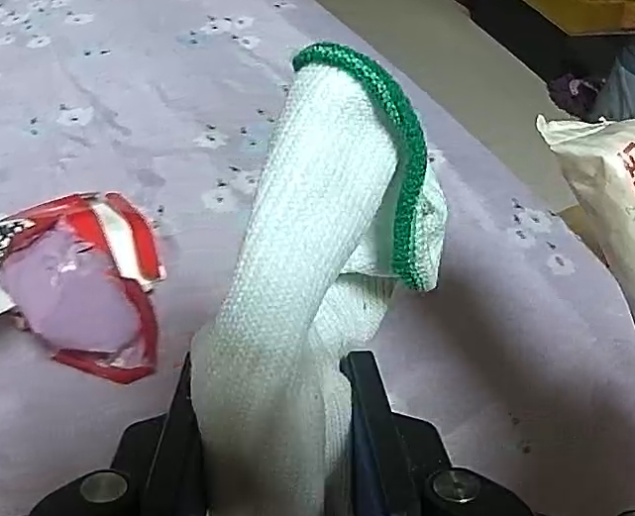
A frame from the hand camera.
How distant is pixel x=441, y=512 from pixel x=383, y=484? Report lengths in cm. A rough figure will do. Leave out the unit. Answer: 1
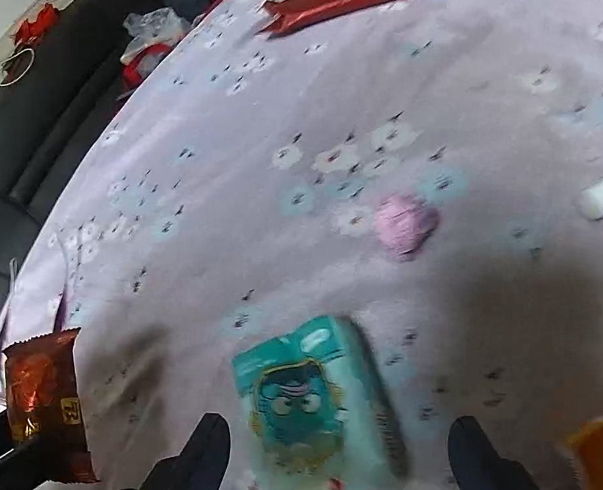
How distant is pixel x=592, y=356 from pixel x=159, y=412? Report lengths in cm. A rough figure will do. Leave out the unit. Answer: 21
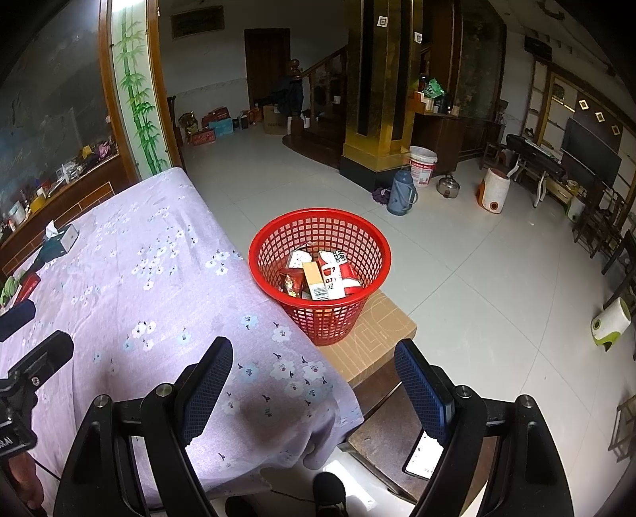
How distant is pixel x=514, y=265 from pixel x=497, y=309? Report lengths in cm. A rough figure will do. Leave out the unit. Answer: 57
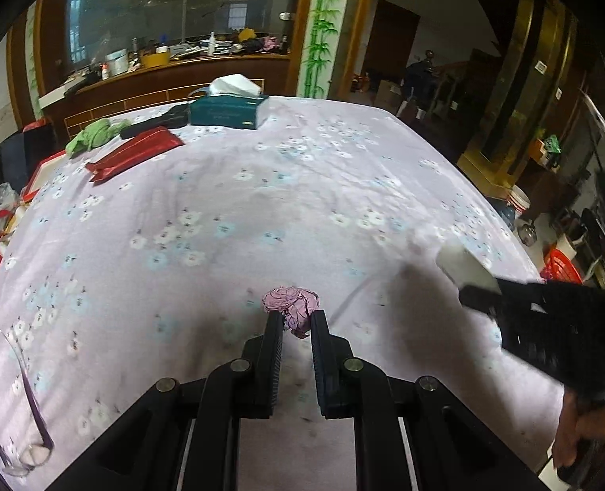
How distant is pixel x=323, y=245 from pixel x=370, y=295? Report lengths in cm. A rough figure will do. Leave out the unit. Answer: 7
